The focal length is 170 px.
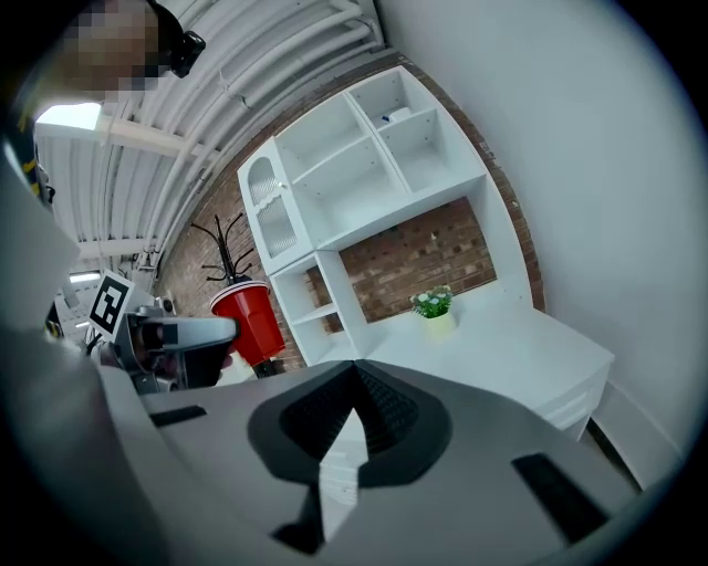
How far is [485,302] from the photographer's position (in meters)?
0.65

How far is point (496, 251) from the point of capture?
58.8 centimetres

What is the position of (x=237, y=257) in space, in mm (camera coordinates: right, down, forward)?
(-998, -195, 1237)

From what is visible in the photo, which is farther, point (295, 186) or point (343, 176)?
point (343, 176)

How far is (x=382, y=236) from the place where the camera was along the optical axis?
0.88 meters

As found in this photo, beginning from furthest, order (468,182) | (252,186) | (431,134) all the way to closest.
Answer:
(252,186) > (431,134) > (468,182)

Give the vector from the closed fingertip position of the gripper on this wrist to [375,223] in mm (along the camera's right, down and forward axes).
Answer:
(86, -271, 520)

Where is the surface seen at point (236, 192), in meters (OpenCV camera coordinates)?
(-1.017, -0.746, 1.156)

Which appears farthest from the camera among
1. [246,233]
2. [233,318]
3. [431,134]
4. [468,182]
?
[246,233]

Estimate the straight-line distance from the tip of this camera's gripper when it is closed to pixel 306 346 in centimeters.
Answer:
77.1

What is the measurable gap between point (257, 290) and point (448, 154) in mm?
853

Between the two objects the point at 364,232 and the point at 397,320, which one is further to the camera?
the point at 397,320

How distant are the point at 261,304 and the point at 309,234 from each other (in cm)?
52.1

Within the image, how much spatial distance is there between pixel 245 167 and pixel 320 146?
43.9cm

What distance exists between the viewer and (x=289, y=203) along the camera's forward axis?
648 mm

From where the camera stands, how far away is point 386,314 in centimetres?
93.5

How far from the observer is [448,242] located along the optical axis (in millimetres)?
784

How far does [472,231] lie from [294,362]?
58.61 inches

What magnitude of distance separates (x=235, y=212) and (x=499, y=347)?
1.82 meters

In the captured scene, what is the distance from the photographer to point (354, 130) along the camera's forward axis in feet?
2.44

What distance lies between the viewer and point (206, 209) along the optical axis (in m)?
1.32

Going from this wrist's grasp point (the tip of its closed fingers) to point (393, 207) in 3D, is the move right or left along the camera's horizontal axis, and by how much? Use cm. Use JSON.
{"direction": "right", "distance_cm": 14.0}

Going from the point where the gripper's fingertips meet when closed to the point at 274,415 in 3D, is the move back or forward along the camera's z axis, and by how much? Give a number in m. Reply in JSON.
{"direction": "back", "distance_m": 0.062}

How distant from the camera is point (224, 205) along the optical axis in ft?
4.00

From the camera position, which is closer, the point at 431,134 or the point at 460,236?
the point at 431,134

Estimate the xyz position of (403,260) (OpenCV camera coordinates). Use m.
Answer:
(0.255, -0.105, 0.865)

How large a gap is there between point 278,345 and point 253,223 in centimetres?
77.9
